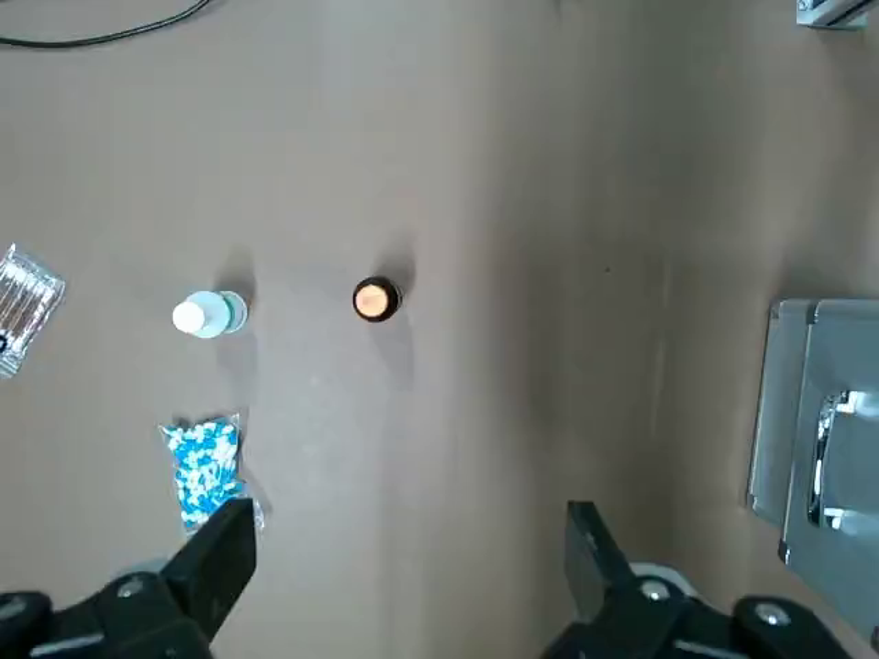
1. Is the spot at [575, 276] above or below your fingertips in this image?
In the image, the spot at [575, 276] is above the fingertips.
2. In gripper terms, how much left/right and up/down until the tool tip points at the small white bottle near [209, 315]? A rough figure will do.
Translate 0.22 m left and 0.03 m up.
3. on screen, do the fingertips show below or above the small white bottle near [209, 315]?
The fingertips appear below the small white bottle near [209, 315] in the image.
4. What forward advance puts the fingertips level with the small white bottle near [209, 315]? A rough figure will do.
0.35 m more.
